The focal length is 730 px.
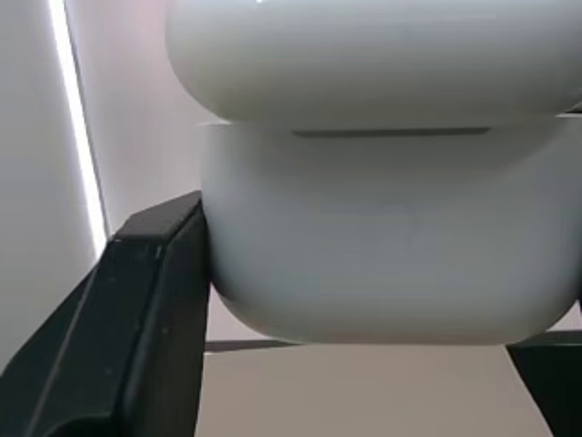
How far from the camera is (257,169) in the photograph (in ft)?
0.294

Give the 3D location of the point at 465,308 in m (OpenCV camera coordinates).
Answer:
(0.021, 0.011, 0.088)

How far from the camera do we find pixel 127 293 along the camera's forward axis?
0.238 ft

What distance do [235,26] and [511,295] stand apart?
0.045 metres

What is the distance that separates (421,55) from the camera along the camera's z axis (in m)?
0.071

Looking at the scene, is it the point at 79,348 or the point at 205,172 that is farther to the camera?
the point at 205,172

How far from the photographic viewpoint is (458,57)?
0.070 metres

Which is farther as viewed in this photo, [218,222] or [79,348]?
[218,222]

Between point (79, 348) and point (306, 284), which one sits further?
point (306, 284)

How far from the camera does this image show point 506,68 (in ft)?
0.231

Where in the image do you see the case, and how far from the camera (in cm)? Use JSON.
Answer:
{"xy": [394, 158], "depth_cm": 8.6}

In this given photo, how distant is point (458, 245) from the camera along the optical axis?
0.087 m

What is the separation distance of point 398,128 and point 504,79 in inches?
0.56

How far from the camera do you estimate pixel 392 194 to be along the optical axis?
0.087 m

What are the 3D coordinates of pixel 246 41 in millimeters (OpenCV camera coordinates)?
(-5, -18, 73)

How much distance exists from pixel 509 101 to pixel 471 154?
0.012m

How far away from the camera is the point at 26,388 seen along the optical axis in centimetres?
6.4

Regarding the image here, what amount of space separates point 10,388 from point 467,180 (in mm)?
53
